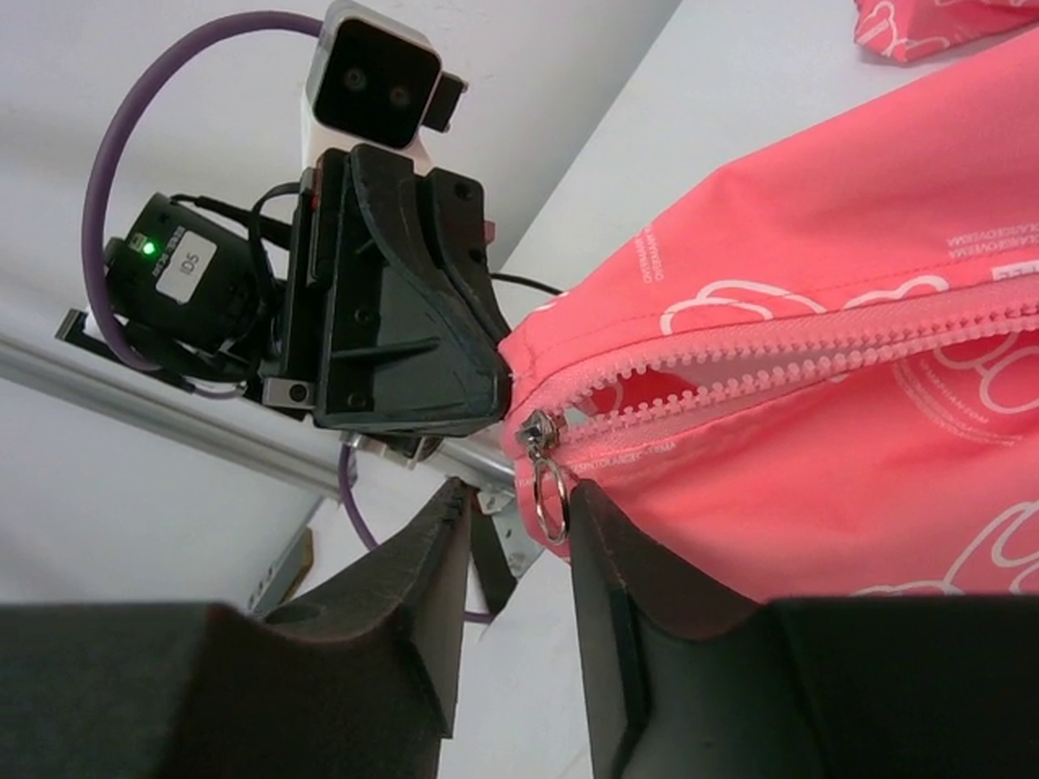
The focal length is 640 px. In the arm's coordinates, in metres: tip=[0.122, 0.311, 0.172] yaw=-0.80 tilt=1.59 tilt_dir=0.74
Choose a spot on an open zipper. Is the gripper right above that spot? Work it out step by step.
Open zipper: at (778, 365)
Spot straight below the gripper: (911, 671)
Error right in the image ≈ 0.054 m, after correcting for the viewing angle (in raw pixels, the point is left of the landing spot)
Error up in the image ≈ 0.021 m
Image right, in the arm's axes = (cos(yaw), sin(yaw)) = (cos(-0.80), sin(-0.80)) = (0.697, -0.717)
Image up, in the arm's axes = (-sin(yaw), cos(yaw)) = (0.717, 0.697)
Move = error right × image right + error up × image up = 0.054 × (0.697, -0.717) + 0.021 × (0.717, 0.697) = (0.053, -0.024) m
Target = tip + move = (0.122, 0.311) + (0.053, -0.024) = (0.175, 0.287) m
Length of the move = √(0.053² + (-0.024)²) = 0.058 m
Lined up (within 0.02 m)? 0.058 ≥ 0.02, so no
